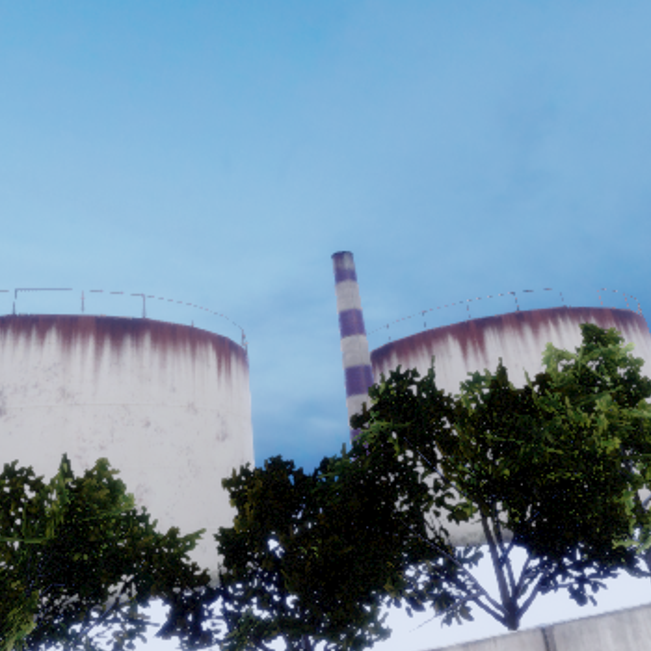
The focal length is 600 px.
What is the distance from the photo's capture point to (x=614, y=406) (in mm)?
19126

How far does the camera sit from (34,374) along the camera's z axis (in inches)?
2673

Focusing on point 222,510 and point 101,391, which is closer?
point 101,391

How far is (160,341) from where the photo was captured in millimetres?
76187

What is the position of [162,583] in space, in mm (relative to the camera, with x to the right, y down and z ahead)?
(-3424, 5292, 13473)

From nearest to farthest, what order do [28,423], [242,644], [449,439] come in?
[242,644] → [449,439] → [28,423]

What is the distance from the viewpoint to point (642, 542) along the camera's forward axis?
1898 centimetres

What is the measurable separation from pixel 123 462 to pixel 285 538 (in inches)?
2438

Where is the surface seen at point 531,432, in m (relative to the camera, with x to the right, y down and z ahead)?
(4.19, 2.10, 12.57)

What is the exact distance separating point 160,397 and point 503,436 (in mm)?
64846

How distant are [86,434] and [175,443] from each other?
1059cm

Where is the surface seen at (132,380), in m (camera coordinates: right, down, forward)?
(-22.81, 6.05, 72.32)

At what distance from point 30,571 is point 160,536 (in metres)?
3.05

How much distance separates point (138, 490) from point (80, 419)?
1009cm

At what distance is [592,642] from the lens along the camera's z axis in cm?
1088

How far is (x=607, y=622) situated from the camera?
36.3 ft

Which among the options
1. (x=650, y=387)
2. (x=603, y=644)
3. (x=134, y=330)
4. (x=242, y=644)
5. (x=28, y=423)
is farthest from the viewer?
(x=134, y=330)

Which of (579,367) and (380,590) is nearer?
(380,590)

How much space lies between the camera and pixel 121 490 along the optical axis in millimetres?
16017

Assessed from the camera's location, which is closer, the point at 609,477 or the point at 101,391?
the point at 609,477

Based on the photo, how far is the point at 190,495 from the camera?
243 feet

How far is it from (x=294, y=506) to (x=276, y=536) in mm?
1125

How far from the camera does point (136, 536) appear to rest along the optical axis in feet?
50.4
